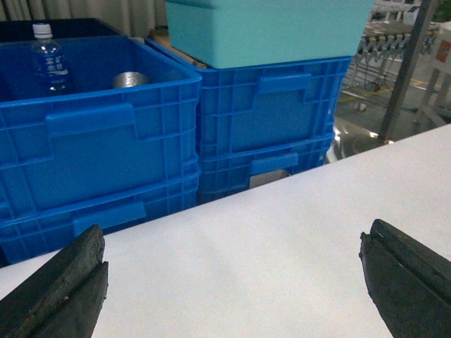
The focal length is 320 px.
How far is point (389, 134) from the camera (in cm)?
133.2
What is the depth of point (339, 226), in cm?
48.3
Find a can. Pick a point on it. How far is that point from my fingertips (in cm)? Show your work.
Where the fingertips would meet: pixel (236, 236), depth ≈ 10.0 cm
Can: pixel (131, 79), depth ≈ 59.5 cm
Ahead = object depth - fingertip depth = 59.5 - 10.0 = 49.5 cm
Right of the fingertips ≈ -15.6 cm
Down from the fingertips ≈ -18.6 cm
Distance = sqrt(ahead^2 + right^2 + down^2) = sqrt(49.5^2 + (-15.6)^2 + (-18.6)^2) = 55.1 cm
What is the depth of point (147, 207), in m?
0.493
